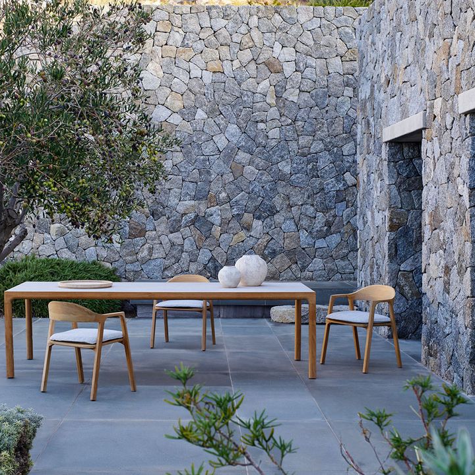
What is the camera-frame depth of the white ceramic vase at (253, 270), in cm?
562.9
